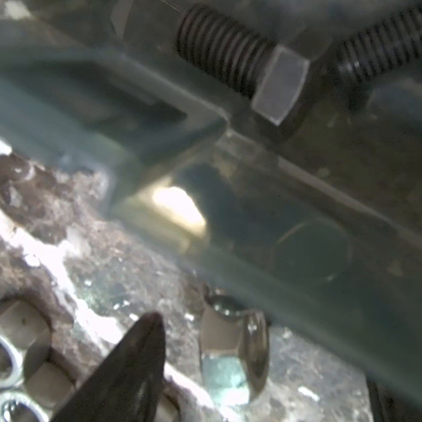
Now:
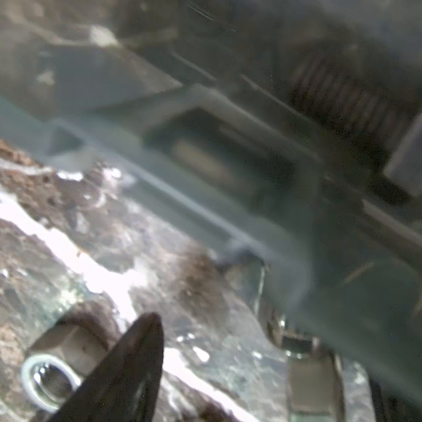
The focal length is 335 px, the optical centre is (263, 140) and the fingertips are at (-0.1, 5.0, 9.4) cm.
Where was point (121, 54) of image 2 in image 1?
[35, 26]
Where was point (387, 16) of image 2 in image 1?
out of view
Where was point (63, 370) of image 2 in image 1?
[4, 344]
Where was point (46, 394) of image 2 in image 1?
out of view
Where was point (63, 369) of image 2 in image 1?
[4, 342]
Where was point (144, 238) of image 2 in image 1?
[73, 207]
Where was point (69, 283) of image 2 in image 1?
[9, 259]
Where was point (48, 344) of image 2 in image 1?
out of view
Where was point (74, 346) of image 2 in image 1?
[13, 319]
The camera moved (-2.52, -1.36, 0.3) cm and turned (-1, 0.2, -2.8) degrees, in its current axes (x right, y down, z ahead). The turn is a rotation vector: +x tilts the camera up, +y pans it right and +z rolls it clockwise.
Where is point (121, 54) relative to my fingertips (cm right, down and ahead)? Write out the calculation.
In image 1: (35, 26)
Lens distortion: small
Without the rotation = (35, 26) rotated by (1, -0.2, 2.8) degrees = (38, 8)
Disparity in x = 38 - 121 = -83 px
Pixels from centre = 38 - 263 = -225 px
Depth = (focal length * move right - pixels from centre * move ahead) / disparity = (335 * (-2.52) - (-225) * 0.3) / (-83) = (-844.2 - (-67.5)) / (-83) = -776.7 / (-83) = 9.4 cm
Right of the camera ≈ -4.0 cm
Down from the camera ≈ -2.2 cm
Offset = (right, down, depth) - fingertips = (-4.0, -2.2, 9.4) - (-0.1, 5.0, 9.4) = (-3.9, -7.2, 0.0) cm
Between the fingers? no
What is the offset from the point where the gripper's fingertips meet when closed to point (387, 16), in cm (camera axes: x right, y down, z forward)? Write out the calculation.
In image 1: out of view, so can't triangulate
Estimated depth ≈ 7.9 cm
Right of the camera ≈ 2.9 cm
Down from the camera ≈ -2.7 cm
Offset = (right, down, depth) - fingertips = (2.9, -2.7, 7.9) - (-0.1, 5.0, 9.4) = (3.0, -7.7, -1.5) cm
Between the fingers? no
